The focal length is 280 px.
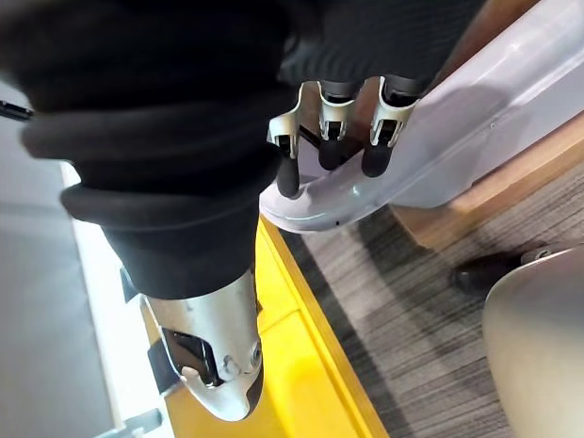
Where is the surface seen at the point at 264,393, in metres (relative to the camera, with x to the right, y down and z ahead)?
(-0.050, 0.316, 0.506)

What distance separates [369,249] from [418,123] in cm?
53.1

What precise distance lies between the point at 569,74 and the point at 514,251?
47.5 cm

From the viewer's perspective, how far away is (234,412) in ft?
0.30

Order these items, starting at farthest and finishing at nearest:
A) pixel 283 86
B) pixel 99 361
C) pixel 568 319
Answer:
pixel 99 361 → pixel 568 319 → pixel 283 86

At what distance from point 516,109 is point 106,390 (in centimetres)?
112.3

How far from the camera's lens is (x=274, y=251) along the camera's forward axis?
21.93 inches

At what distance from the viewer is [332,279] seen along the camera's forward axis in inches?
27.56

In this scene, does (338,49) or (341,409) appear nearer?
(338,49)

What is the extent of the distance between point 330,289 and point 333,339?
197mm

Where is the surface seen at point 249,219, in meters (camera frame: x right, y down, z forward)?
(-0.009, 0.000, 0.063)

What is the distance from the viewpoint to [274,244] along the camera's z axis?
57.6 cm

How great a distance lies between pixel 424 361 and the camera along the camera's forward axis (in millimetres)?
571

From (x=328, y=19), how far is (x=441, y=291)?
625 mm

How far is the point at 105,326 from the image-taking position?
0.93 metres

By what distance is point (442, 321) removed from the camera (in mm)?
564

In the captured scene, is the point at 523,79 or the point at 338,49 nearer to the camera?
the point at 338,49

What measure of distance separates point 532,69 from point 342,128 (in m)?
0.10

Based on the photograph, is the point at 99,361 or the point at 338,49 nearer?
the point at 338,49

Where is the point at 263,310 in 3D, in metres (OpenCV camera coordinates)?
(-0.054, 0.172, 0.532)

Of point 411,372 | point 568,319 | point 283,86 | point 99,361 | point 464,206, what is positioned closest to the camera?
point 283,86

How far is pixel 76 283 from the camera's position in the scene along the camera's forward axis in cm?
95.7

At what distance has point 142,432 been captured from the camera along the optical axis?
83.6 centimetres
